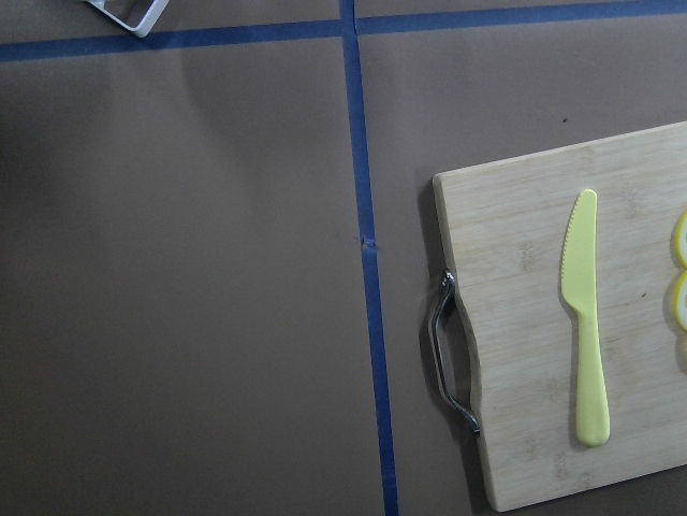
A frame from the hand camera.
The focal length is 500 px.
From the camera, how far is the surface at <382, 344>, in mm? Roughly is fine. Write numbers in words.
three hundred thirty-four millimetres
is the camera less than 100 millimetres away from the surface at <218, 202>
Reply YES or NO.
NO
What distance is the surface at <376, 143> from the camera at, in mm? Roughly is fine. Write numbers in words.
three hundred seventeen millimetres
